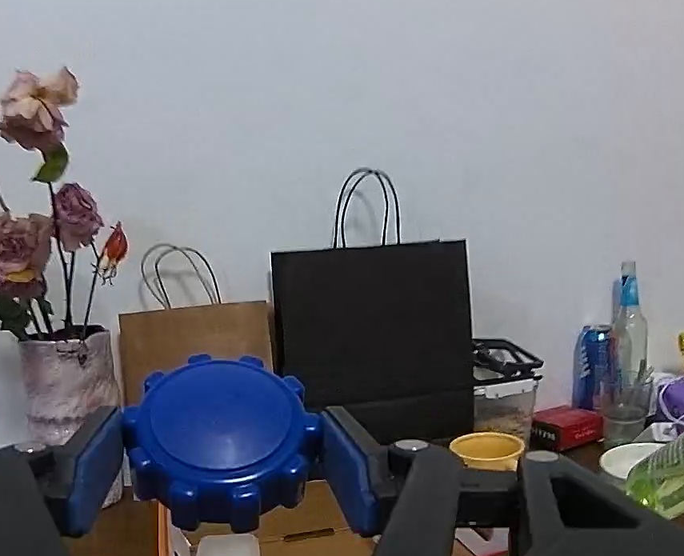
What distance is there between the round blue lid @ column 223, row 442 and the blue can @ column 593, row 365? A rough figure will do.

35 in

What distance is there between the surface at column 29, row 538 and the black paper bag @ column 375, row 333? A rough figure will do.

28 in

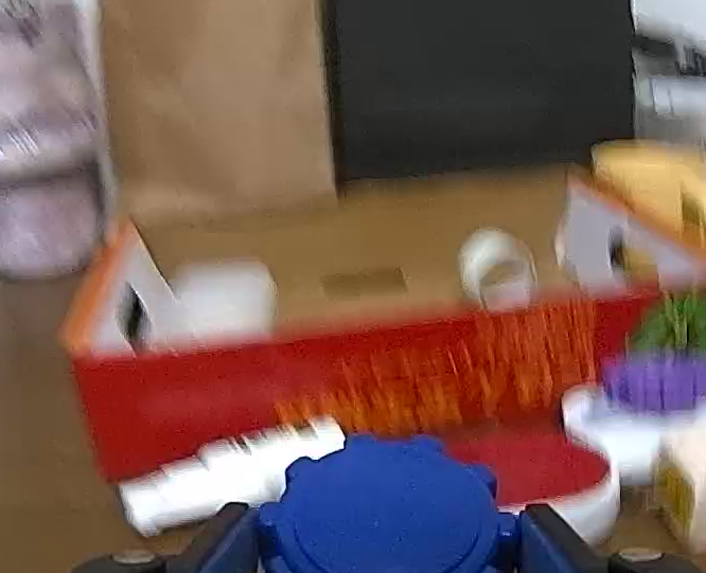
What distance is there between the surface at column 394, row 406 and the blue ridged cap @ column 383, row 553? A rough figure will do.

9 in

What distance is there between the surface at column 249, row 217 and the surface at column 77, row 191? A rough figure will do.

9 in

